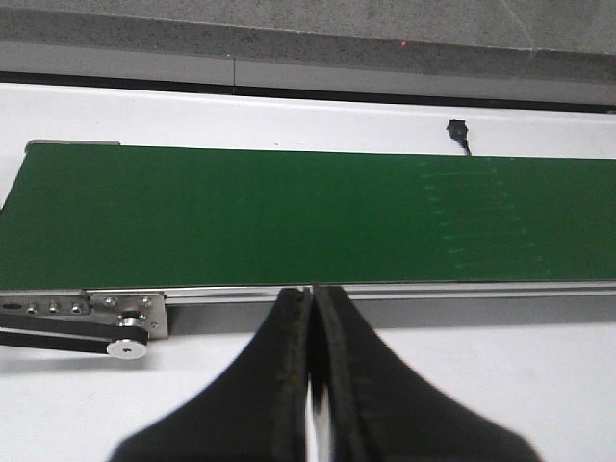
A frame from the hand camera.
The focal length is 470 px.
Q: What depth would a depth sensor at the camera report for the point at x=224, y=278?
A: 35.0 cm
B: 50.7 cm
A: A
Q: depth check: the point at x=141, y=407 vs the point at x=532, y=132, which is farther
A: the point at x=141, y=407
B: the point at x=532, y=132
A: B
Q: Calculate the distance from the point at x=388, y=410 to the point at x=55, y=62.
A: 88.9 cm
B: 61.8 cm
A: B
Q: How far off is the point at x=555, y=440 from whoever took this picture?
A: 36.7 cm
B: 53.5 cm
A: A
